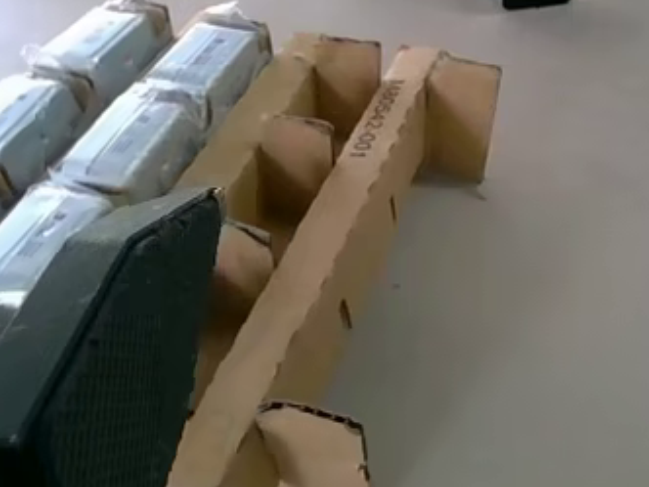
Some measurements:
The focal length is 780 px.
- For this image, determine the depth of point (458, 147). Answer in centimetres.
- approx. 27.4 centimetres
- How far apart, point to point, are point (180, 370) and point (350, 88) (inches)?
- approx. 8.1 inches
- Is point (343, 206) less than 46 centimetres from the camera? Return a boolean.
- true
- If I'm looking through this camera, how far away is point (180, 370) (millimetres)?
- approx. 91 millimetres
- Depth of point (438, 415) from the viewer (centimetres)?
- approx. 21.2 centimetres
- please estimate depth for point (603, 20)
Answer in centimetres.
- approx. 34.9 centimetres
